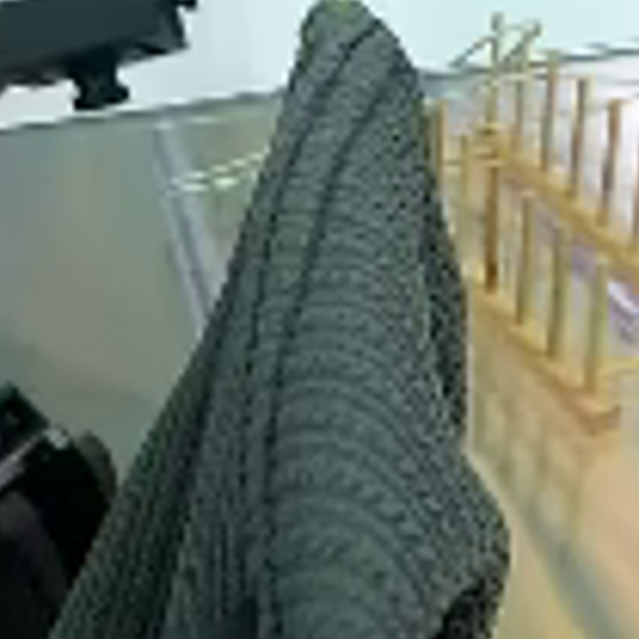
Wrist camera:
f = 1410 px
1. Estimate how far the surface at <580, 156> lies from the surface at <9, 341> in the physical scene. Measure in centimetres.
45.6
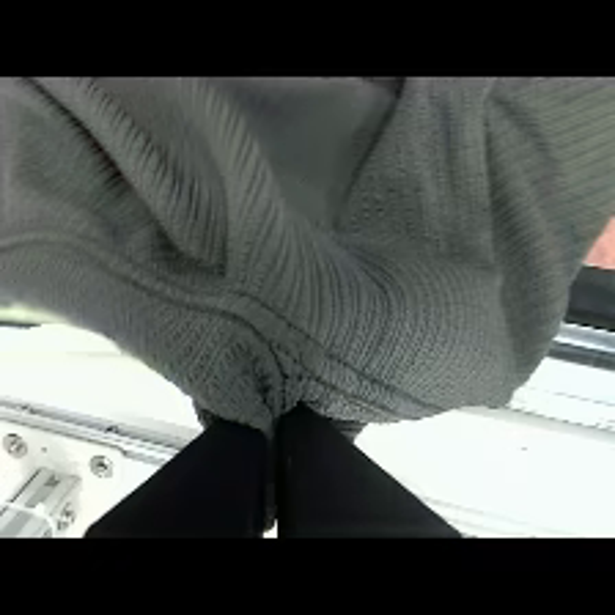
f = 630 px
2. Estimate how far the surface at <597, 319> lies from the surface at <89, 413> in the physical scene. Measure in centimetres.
35.2
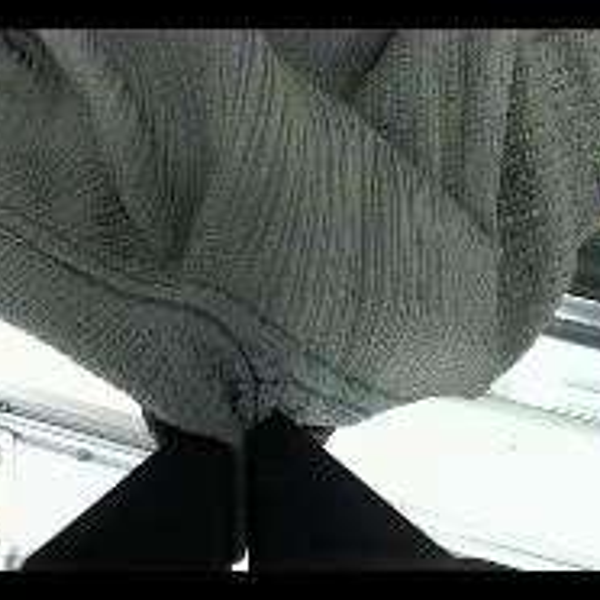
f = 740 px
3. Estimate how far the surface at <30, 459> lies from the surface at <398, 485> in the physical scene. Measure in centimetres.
22.4
